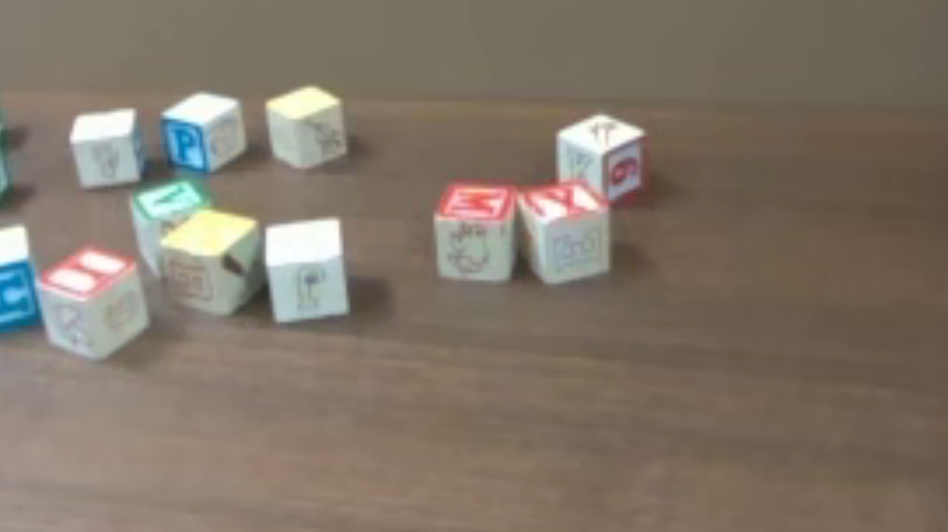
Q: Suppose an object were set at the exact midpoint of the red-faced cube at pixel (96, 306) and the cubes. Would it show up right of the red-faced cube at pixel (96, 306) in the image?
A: yes
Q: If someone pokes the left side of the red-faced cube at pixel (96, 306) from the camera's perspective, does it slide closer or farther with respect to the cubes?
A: closer
